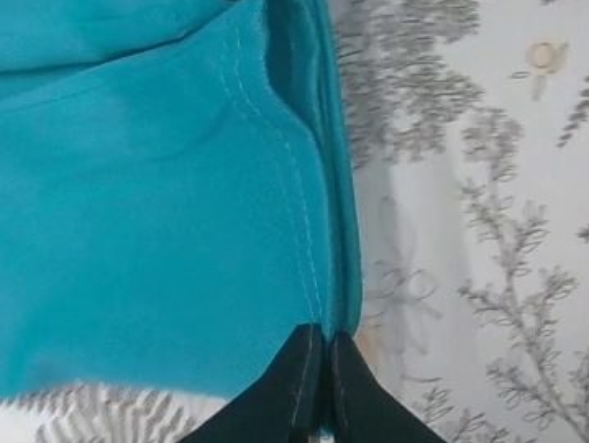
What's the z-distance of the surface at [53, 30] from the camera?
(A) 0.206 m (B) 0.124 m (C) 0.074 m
A

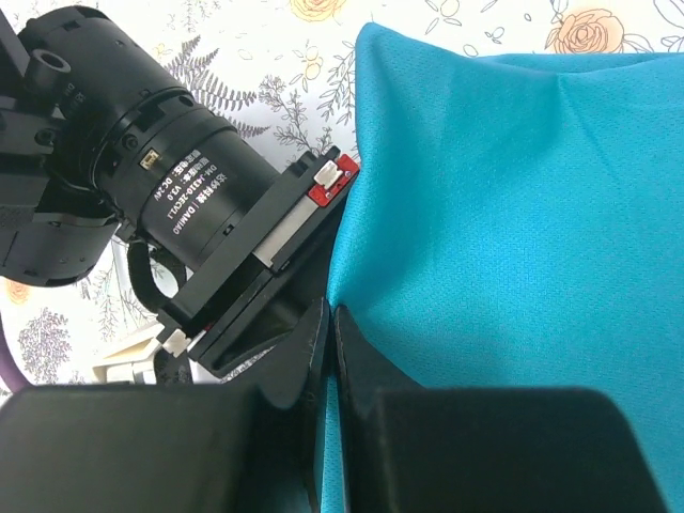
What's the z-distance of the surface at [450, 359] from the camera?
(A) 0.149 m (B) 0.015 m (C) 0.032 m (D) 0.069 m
A

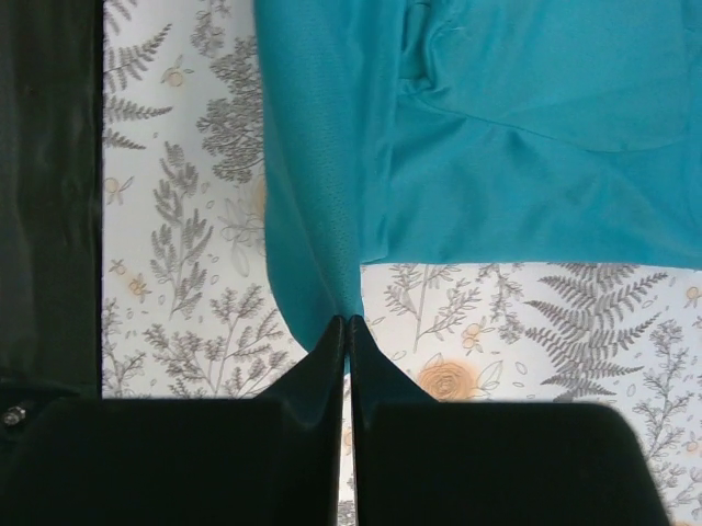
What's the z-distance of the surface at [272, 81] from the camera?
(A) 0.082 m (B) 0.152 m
B

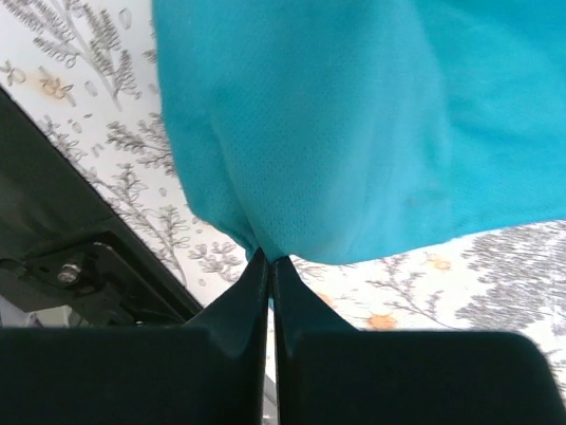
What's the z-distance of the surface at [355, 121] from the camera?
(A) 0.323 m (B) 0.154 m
B

